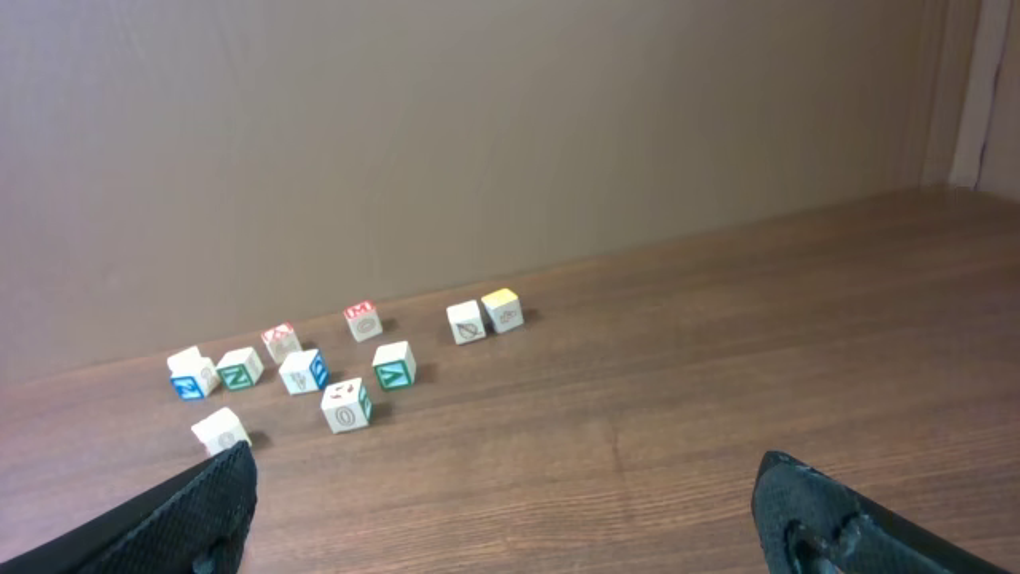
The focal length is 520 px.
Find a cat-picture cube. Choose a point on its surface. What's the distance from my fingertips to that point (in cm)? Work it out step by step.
Where the fingertips would meet: at (504, 475), depth ≈ 9.5 cm
Cat-picture cube: at (303, 369), depth ≈ 48.2 cm
Forward = object depth - fingertip depth = 48.2 - 9.5 = 38.7 cm
Right of the fingertips ≈ -18.8 cm
Down from the fingertips ≈ 4.3 cm
Total distance = √(forward² + right² + down²) = √(38.7² + (-18.8)² + 4.3²) = 43.2 cm
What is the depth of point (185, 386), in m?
0.523
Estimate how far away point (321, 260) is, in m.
0.619
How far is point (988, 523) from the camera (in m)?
0.251
